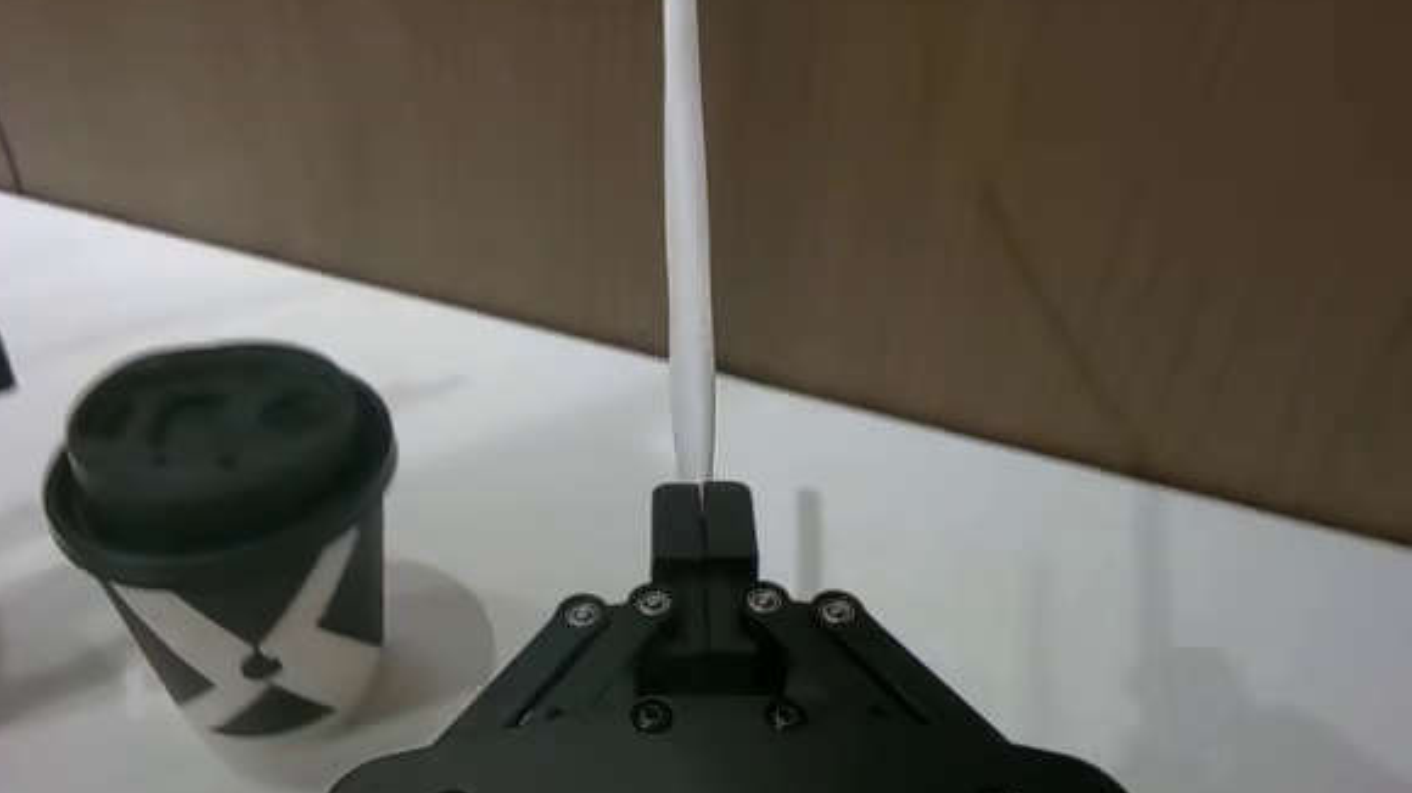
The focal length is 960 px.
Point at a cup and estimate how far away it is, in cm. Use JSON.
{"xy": [220, 473], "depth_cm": 23.6}
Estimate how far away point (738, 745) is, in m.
0.115
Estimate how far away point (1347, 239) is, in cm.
32.6
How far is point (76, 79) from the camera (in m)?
0.535
